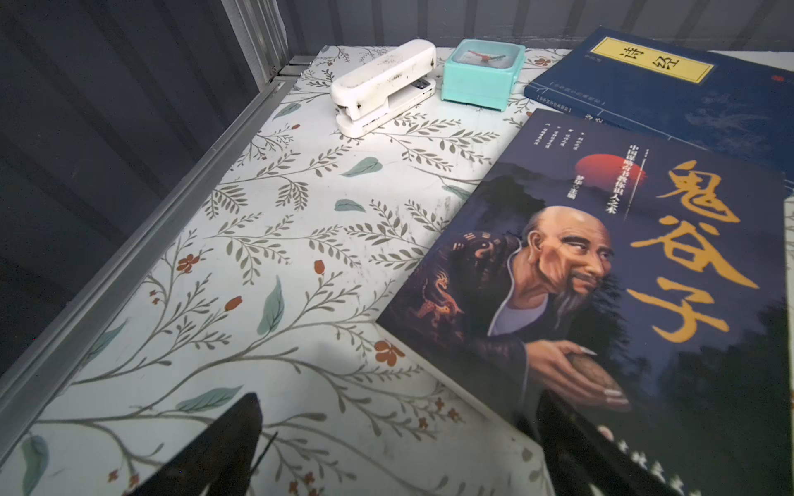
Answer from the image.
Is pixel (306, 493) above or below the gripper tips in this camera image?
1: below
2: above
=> 1
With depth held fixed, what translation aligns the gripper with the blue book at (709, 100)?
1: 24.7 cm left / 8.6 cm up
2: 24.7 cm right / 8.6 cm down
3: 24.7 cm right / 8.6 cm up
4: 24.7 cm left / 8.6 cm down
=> 3
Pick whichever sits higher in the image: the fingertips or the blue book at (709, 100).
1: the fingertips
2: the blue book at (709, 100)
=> 2
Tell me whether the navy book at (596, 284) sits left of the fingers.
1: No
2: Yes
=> 1
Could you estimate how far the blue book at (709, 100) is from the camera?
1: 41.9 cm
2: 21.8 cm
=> 2
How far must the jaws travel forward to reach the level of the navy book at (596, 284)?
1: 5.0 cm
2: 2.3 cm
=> 1
